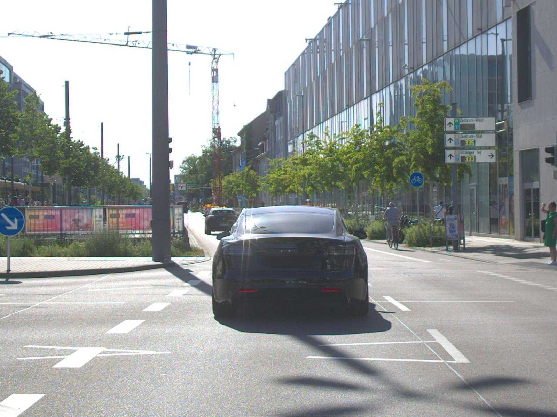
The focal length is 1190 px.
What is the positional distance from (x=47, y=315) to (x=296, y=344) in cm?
475

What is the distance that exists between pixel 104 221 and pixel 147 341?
2533cm

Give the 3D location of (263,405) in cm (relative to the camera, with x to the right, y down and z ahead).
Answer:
(-11, 142, 866)

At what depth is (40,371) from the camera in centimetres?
1054

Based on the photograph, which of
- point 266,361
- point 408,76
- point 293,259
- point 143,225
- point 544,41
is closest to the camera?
point 266,361

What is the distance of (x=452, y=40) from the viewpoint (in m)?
61.2

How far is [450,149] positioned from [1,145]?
17.3 meters

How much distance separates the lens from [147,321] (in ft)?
48.9

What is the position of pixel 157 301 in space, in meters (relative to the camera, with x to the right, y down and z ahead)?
(-1.85, 1.42, 18.29)

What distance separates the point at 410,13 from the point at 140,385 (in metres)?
64.7

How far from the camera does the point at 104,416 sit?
27.5 feet

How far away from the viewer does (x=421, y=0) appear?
227 ft

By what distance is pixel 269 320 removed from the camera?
15.0 m

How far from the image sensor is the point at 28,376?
10.1 meters

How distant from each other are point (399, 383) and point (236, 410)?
5.56ft

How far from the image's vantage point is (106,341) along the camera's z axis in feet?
41.5

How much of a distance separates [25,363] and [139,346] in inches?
62.2

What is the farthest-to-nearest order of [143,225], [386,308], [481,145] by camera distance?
[481,145] > [143,225] > [386,308]

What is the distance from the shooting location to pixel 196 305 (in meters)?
17.4

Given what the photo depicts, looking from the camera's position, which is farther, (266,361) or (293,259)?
(293,259)

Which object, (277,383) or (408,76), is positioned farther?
(408,76)

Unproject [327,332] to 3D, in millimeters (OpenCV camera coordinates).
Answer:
(558, 1399, 13533)

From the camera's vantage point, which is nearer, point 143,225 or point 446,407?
point 446,407
